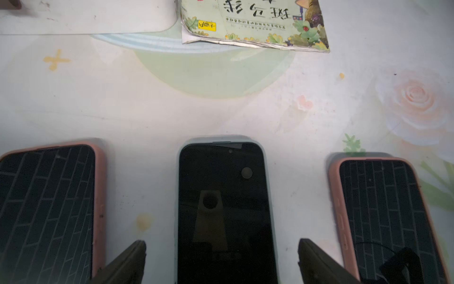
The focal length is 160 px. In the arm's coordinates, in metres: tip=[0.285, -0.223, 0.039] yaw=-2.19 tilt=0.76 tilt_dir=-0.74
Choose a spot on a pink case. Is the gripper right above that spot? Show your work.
Pink case: pixel (344, 231)
Where the gripper would land: (218, 234)
Error right in the picture ~ 0.100 m
Error up in the picture ~ 0.000 m
Picture right, in the arm's axes = (cos(yaw), sin(yaw)) = (cos(-2.19), sin(-2.19)) = (-0.580, -0.814)
Picture up, in the arm's axes = (-sin(yaw), cos(yaw)) = (0.814, -0.580)
Move = error right * picture right + error up * picture up = 0.100 * (-0.580, -0.814) + 0.000 * (0.814, -0.580) = (-0.058, -0.081) m
Target = tip + move = (0.285, -0.223) + (-0.058, -0.081) = (0.227, -0.304) m
Length of the move = sqrt((-0.058)**2 + (-0.081)**2) = 0.100 m
Lined up (within 0.02 m)? 0.100 >= 0.02, so no
